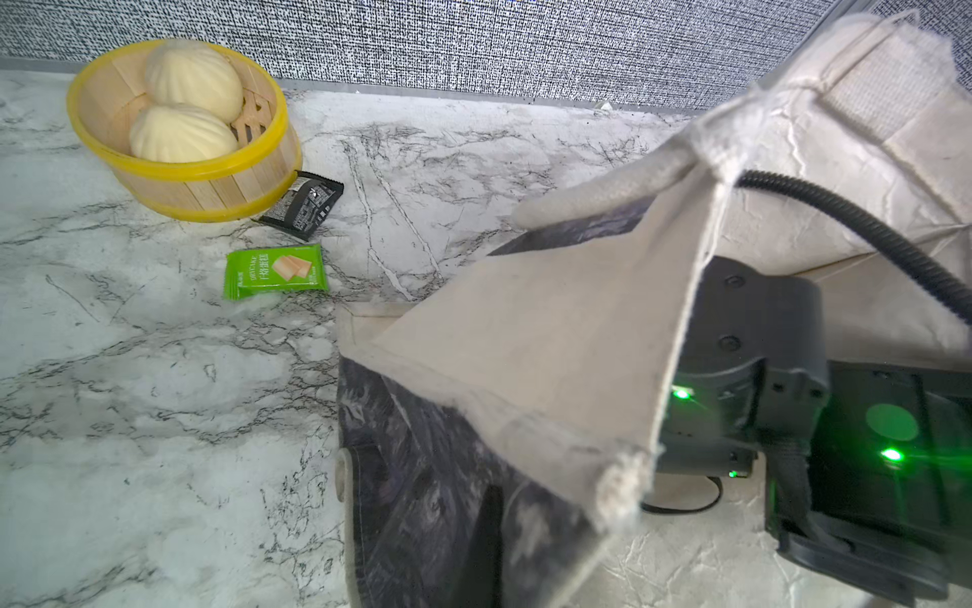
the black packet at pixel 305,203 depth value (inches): 13.5
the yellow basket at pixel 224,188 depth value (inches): 12.2
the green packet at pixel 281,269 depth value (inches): 12.5
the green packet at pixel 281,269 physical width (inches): 1.6
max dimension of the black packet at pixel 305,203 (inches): 2.7
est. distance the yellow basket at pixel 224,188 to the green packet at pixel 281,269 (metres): 0.084
